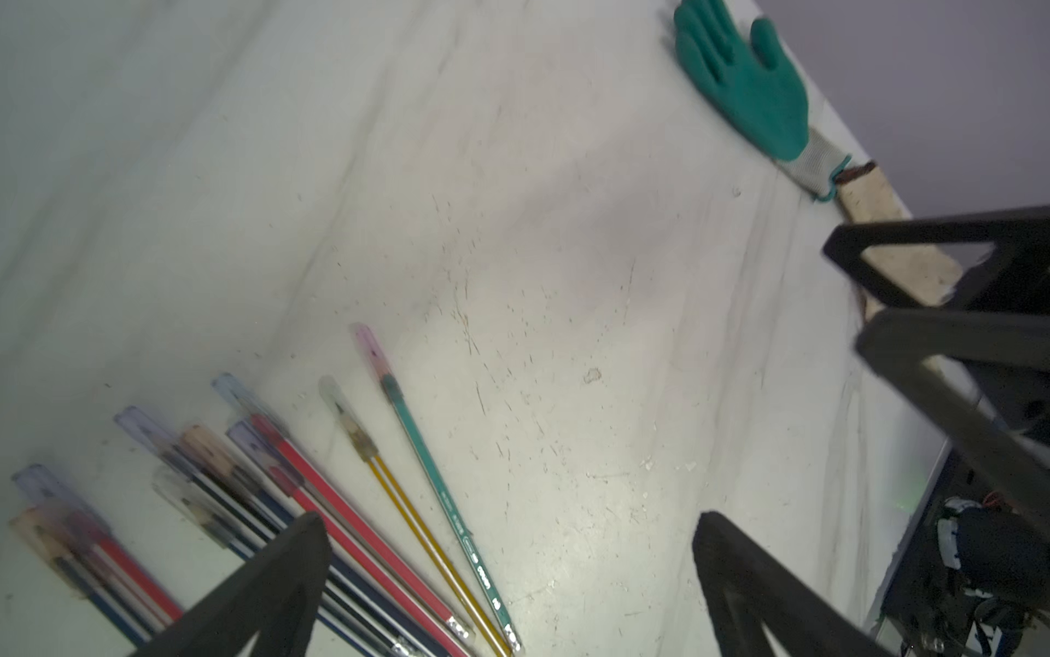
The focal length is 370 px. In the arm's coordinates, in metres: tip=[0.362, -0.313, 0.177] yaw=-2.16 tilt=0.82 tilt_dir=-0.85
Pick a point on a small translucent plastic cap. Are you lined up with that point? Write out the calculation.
Small translucent plastic cap: pixel (371, 345)
Spot straight below the gripper: (457, 487)
Error right in the picture: about -0.057 m
Error up in the picture: about 0.078 m
Picture right, in the arm's axes = (cos(yaw), sin(yaw)) = (cos(-2.16), sin(-2.16)) = (-0.556, -0.831)
Picture up, in the arm's axes = (-sin(yaw), cos(yaw)) = (0.831, -0.556)
Move = error right * picture right + error up * picture up = -0.057 * (-0.556, -0.831) + 0.078 * (0.831, -0.556) = (0.097, 0.004) m
New position = tip + move = (0.362, -0.313) + (0.097, 0.004) = (0.459, -0.309) m
Length of the move = sqrt(0.097^2 + 0.004^2) = 0.097 m
Lined up (within 0.02 m)? 0.097 >= 0.02, so no
